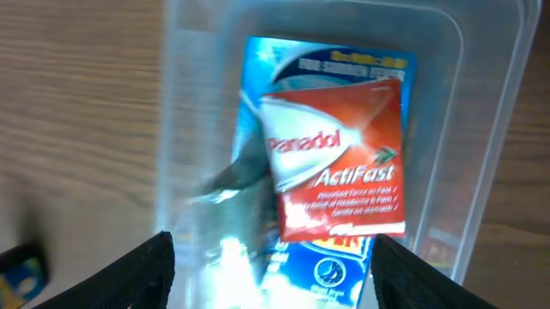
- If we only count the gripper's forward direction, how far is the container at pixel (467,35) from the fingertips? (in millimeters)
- about 127 millimeters
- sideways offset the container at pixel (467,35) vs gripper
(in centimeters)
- right: 12.7 centimeters
